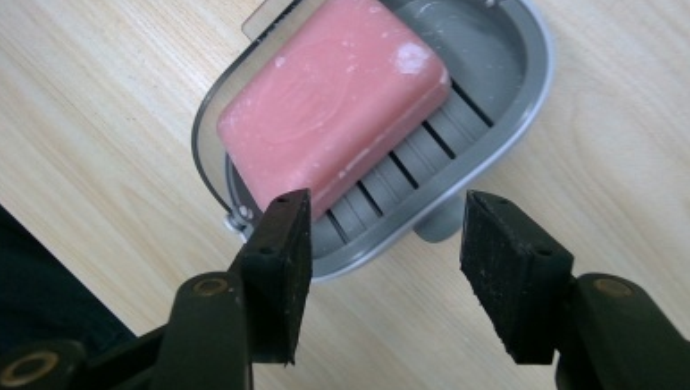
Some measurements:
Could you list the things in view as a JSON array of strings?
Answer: ["pink soap bar", "grey soap dish", "clear lid", "black gripper fingers", "light wooden surface"]
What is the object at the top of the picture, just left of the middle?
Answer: A pink bar of soap
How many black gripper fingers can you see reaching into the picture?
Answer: There are two black gripper fingers.
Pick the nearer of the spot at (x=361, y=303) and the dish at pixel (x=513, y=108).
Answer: The dish at pixel (x=513, y=108).
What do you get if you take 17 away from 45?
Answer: 28
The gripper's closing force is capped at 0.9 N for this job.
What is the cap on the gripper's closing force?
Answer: 0.9 N
